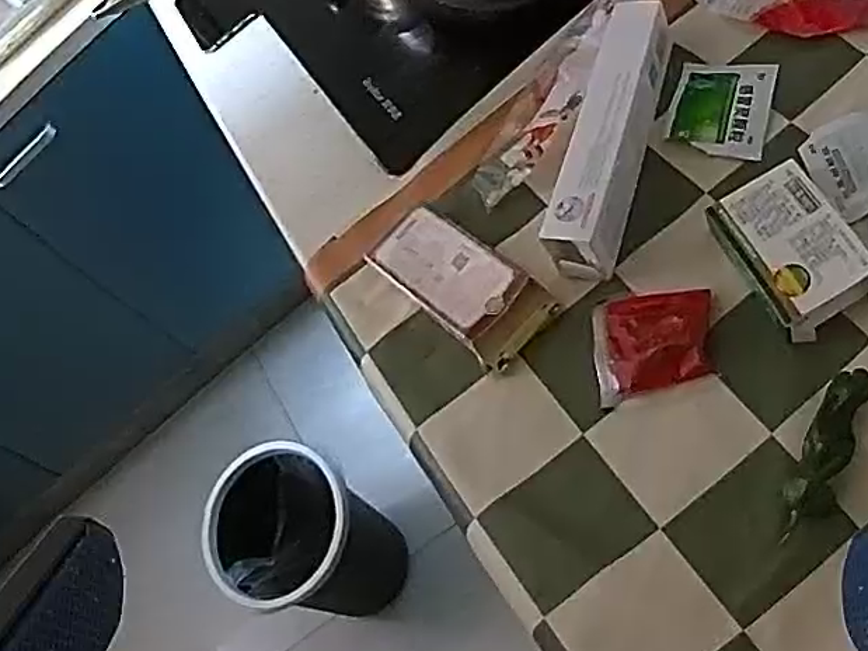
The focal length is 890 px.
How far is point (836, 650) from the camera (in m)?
0.397
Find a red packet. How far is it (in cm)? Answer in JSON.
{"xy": [654, 343], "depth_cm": 52.5}
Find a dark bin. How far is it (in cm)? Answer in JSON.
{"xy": [293, 532], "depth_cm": 132.8}
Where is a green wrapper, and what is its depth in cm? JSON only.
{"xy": [829, 441], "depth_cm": 43.8}
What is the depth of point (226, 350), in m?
1.675
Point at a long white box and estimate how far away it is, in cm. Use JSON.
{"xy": [609, 139], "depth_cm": 57.4}
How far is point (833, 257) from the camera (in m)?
0.489
